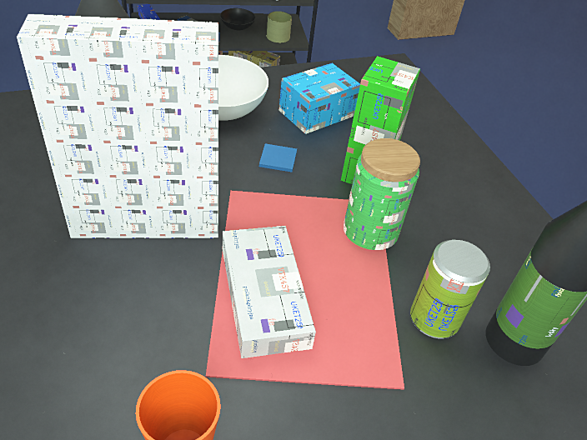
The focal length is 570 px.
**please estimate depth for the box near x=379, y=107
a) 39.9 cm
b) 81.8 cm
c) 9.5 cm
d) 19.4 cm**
b

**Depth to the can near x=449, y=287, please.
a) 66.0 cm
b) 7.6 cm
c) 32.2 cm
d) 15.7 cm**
a

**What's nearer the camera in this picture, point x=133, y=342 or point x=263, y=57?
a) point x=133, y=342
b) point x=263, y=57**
a

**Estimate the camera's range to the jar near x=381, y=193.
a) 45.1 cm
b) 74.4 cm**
b

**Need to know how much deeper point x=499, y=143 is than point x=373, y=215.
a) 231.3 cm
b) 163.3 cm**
b

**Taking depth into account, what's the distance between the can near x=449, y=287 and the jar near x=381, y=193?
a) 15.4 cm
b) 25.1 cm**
a

